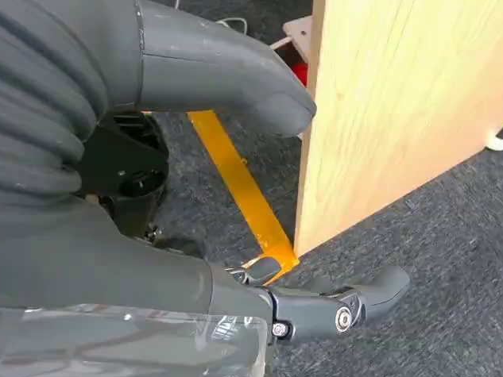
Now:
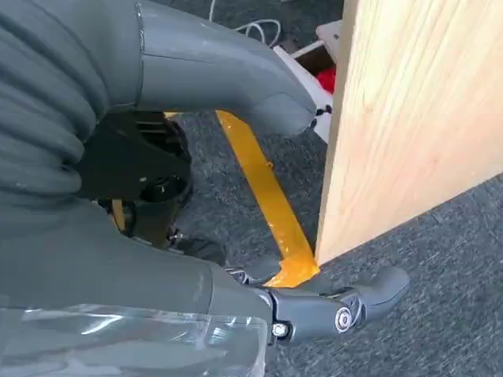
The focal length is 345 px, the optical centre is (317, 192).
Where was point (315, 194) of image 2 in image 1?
[291, 188]
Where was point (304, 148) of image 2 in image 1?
[277, 143]
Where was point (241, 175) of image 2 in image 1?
[216, 173]
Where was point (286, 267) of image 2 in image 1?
hidden
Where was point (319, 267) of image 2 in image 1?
[299, 258]
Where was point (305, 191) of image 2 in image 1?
[280, 185]
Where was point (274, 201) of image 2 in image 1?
[250, 197]
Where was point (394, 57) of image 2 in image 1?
[362, 44]
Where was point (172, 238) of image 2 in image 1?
[150, 235]
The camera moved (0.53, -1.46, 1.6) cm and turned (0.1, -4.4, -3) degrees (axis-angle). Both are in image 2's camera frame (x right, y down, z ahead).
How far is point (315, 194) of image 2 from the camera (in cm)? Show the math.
Match in image 1: (291, 188)
Lens distortion: small
Corrected for the turn = (291, 188) rotated by (-0.1, 4.4, 3) degrees = (318, 188)
Shift in y = 188 - 194 = -6 px, too small to triangulate
Depth: about 80.9 cm
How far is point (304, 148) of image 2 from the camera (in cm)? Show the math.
Match in image 1: (277, 143)
Lens distortion: small
Corrected for the turn = (277, 143) rotated by (-0.1, 4.4, 3) degrees = (306, 143)
Shift in y = 143 - 148 = -5 px, too small to triangulate
Depth: about 86.3 cm
